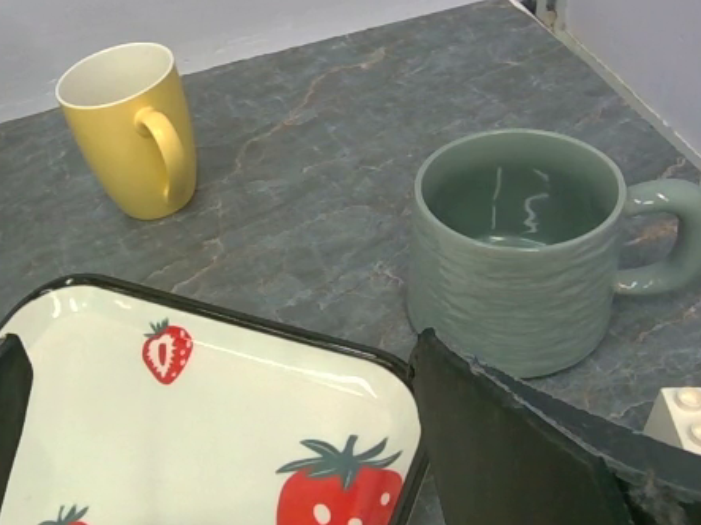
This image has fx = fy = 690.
Say which is more distant from the camera: the spot at pixel (285, 79) or the spot at pixel (277, 468).
spot at pixel (285, 79)
distance from camera to the spot at pixel (532, 405), in cm? Number only.
10.6
What's the distance to the spot at pixel (113, 113) from the camera position, in cm? Number only.
39.6
Checking: how far is the spot at pixel (288, 489) from my camera right now, in cm? Number only.
31.7
